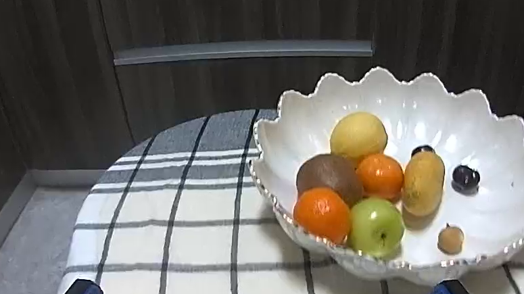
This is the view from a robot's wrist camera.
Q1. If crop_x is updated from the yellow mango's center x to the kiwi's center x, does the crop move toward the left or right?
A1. left

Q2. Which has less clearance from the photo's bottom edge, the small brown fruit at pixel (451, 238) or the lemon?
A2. the small brown fruit

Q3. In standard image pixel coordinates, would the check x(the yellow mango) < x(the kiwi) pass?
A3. no

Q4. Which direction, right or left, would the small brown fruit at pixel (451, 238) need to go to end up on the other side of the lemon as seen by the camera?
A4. left

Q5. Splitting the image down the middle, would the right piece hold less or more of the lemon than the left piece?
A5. more

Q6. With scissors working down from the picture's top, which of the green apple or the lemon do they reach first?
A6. the lemon

